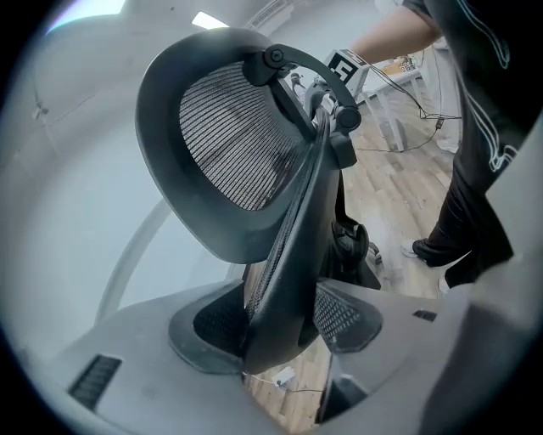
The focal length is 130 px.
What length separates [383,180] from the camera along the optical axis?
1036mm

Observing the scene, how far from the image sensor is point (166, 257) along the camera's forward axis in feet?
3.742

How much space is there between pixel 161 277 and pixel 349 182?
2394 millimetres

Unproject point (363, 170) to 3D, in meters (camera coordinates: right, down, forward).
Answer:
(1.077, -0.563, 1.305)

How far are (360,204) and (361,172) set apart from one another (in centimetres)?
49.5

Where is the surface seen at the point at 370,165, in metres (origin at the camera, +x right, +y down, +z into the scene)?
(1.156, -0.623, 1.261)

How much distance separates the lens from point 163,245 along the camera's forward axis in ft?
3.763

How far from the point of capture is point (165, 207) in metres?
1.238

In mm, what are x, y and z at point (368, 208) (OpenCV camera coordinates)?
(882, -81, 1033)

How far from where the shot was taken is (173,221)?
1281 mm

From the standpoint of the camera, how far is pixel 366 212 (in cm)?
103.3

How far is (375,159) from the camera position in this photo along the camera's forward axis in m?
1.239

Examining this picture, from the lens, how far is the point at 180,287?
1.139m

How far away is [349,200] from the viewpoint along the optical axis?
125.2 cm

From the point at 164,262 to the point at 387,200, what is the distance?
91.01 inches
